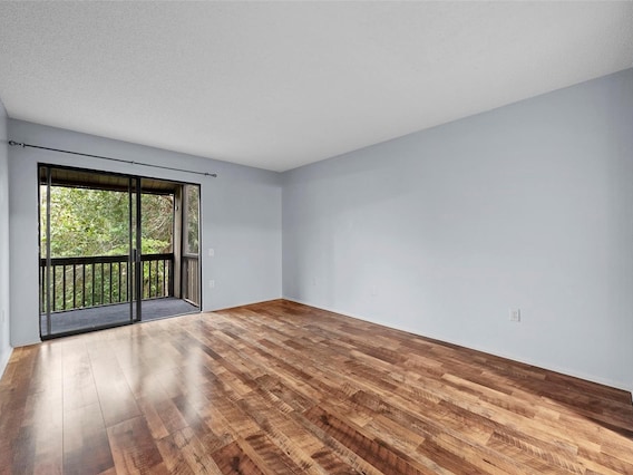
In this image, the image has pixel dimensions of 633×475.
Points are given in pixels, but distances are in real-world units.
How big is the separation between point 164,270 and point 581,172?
6.31 meters

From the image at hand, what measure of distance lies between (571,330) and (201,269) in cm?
440

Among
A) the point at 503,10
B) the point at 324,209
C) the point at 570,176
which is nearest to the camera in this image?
the point at 503,10

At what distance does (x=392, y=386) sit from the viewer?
225 centimetres

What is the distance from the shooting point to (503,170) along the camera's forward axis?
9.07 ft

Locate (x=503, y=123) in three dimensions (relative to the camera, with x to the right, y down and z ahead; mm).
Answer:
(1770, -1083, 2771)

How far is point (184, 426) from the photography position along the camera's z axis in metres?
1.79

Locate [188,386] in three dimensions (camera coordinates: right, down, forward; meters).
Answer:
(-0.98, 1.14, 2.27)

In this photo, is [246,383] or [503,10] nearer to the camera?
[503,10]

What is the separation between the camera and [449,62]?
2111 millimetres

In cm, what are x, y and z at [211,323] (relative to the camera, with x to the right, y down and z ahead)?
(-140, 115, 393)

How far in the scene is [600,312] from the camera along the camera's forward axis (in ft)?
7.38

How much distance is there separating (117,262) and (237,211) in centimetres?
225

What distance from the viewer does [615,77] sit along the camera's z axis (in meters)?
2.20

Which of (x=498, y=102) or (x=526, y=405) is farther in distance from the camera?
(x=498, y=102)

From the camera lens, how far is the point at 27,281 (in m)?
3.17

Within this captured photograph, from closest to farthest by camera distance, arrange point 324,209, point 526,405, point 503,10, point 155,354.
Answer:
point 503,10, point 526,405, point 155,354, point 324,209

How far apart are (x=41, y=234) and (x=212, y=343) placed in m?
2.35

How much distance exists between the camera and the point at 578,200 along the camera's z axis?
234 cm

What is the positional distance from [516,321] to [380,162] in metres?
2.33

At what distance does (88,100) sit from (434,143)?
343 centimetres

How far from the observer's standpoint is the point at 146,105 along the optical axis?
2.77 metres
